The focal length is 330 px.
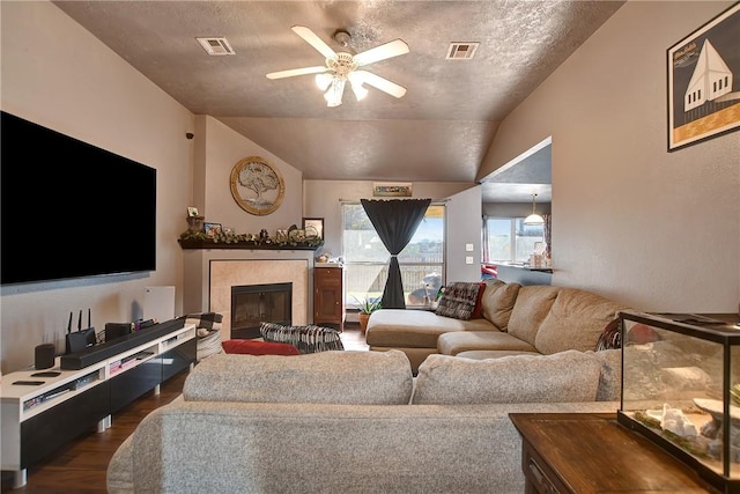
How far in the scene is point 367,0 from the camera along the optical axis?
2.15 m

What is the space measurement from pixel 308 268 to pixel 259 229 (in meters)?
0.90

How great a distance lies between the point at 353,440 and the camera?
104 cm

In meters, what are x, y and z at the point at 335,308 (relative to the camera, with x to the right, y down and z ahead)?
(-0.52, 0.93, 5.01)

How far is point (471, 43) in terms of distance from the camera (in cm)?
258

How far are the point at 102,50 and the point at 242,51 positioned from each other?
1.14m

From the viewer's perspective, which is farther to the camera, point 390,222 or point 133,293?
point 390,222

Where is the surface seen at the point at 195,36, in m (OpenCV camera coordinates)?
(-1.34, -1.62, 2.56)

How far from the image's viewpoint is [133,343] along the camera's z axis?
8.12ft

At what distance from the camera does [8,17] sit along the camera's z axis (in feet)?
6.65

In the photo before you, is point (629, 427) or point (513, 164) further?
point (513, 164)

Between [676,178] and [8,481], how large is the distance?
153 inches

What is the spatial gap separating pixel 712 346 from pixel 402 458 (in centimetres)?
91

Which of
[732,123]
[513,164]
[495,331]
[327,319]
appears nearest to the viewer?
[732,123]

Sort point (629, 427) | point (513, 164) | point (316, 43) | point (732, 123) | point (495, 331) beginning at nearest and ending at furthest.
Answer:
point (629, 427) → point (732, 123) → point (316, 43) → point (495, 331) → point (513, 164)

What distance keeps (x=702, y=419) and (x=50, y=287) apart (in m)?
3.46

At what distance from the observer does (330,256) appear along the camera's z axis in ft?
18.2

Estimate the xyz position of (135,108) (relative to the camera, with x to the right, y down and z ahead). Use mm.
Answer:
(-2209, -1309, 3129)

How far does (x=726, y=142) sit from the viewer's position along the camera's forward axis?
1.51 m

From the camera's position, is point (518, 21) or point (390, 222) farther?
point (390, 222)

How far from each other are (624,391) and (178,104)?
179 inches

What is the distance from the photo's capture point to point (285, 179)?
4984mm

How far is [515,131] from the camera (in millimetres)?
3791
